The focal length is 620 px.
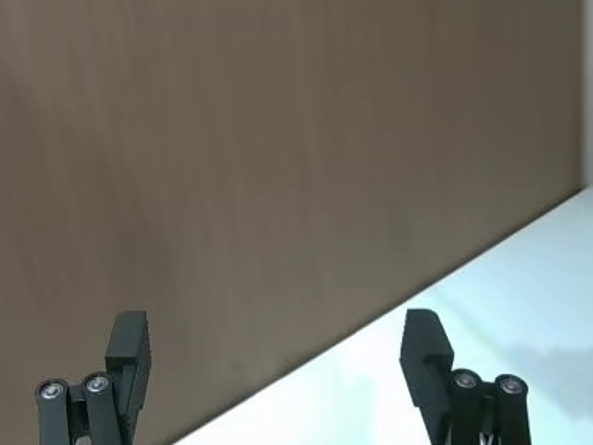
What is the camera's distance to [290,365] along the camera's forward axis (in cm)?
56.4

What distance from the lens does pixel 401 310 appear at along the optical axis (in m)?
0.594

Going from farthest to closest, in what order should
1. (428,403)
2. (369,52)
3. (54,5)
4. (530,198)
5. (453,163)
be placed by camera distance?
(530,198) > (453,163) > (369,52) > (54,5) > (428,403)

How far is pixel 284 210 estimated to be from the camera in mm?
514

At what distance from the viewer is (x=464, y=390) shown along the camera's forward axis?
163 mm

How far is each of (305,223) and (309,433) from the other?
0.168 meters

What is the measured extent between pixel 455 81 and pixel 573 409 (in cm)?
30.6

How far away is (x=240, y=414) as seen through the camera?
50.3 cm

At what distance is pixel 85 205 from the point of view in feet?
1.338

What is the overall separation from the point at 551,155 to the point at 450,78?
0.209m

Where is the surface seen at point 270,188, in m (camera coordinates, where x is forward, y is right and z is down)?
(0.500, -0.021, -0.028)

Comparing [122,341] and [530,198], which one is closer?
[122,341]

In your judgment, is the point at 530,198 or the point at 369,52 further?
the point at 530,198

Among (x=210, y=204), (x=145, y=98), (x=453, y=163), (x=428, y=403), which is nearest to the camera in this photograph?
(x=428, y=403)

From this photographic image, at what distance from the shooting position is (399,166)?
0.583 metres

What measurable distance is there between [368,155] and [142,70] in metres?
0.227

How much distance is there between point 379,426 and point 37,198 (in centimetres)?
29.2

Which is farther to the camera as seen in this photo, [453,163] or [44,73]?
[453,163]

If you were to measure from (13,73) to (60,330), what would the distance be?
0.175 m

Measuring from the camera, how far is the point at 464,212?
0.661 metres

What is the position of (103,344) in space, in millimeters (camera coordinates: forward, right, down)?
(444, -140, 88)

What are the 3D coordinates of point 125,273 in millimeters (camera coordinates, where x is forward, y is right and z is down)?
(439, -123, 37)

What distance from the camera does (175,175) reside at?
0.444 meters
